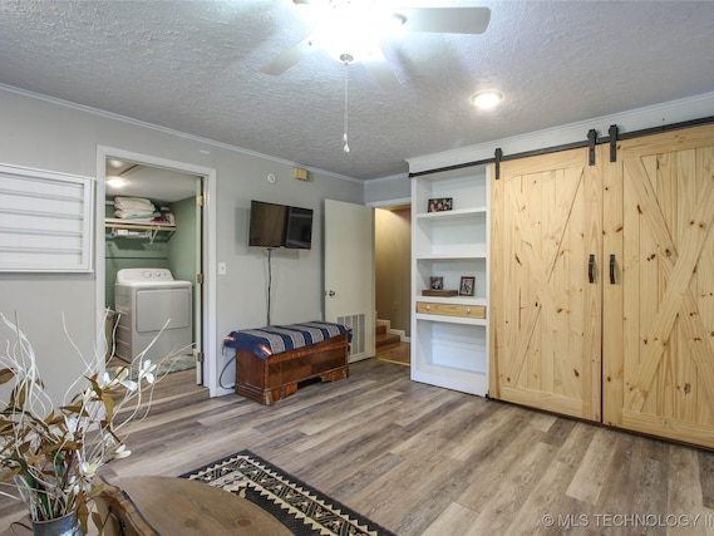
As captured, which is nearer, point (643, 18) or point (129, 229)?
point (643, 18)

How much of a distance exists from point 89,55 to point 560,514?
11.1 ft

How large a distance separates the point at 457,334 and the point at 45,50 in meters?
3.84

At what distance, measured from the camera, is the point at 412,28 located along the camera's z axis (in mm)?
1465

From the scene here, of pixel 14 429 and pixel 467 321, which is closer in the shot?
pixel 14 429

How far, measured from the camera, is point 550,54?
1.95 metres

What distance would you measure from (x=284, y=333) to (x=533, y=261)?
230 cm

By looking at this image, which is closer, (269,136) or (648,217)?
(648,217)

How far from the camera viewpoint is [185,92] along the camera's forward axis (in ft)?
8.06

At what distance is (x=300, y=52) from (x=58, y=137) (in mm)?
2069

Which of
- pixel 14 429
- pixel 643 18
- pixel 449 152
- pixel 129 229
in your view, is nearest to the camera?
pixel 14 429

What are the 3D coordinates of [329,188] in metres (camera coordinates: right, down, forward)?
(-0.33, -0.96, 4.51)

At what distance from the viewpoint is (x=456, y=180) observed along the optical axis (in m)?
3.94

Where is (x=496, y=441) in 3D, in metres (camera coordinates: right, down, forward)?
(0.97, 1.20, 2.54)

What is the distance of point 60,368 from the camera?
262 cm

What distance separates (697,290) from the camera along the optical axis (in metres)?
2.38

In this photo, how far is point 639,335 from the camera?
8.47ft

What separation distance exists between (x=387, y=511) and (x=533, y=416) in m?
1.72

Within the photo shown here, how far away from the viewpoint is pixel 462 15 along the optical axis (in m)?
1.32

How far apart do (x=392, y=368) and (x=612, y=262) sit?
258 centimetres

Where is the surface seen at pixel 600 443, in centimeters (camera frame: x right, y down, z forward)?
(167, 120, 248)

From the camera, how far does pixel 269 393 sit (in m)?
3.25

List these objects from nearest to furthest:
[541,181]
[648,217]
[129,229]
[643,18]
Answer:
1. [643,18]
2. [648,217]
3. [541,181]
4. [129,229]
